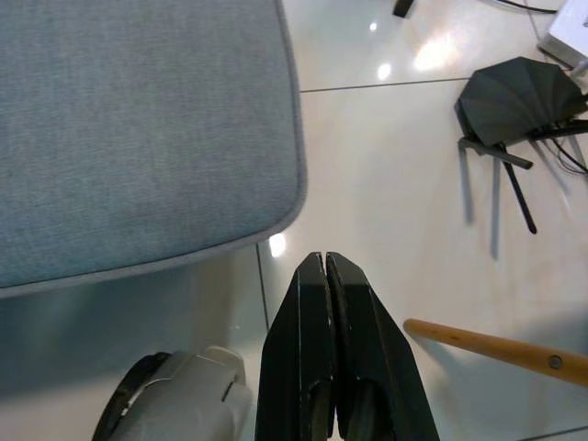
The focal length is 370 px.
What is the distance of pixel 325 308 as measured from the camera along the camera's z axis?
0.08 meters

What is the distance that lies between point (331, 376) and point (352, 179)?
0.54 m

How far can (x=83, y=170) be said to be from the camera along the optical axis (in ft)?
0.57

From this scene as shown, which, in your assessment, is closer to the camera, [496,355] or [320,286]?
[320,286]

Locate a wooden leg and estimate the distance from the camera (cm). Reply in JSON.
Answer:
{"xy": [496, 347], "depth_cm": 41.5}

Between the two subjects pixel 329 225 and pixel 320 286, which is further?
pixel 329 225

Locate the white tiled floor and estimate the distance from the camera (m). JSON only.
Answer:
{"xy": [386, 184], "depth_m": 0.601}

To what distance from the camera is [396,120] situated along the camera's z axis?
0.63 metres

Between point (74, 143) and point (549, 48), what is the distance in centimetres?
82.3

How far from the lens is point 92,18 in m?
0.18

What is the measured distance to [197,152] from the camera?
0.586 feet

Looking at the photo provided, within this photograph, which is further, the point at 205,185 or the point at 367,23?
the point at 367,23

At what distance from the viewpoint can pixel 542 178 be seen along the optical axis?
64.9 centimetres

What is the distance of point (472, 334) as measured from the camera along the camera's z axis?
458 mm

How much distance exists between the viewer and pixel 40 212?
17.7 cm

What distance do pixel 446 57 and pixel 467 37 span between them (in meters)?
0.07

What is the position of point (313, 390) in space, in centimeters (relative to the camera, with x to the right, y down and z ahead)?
(0.3, 3.0, 6.5)

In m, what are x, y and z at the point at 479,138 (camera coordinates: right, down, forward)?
(0.310, -0.134, 0.623)
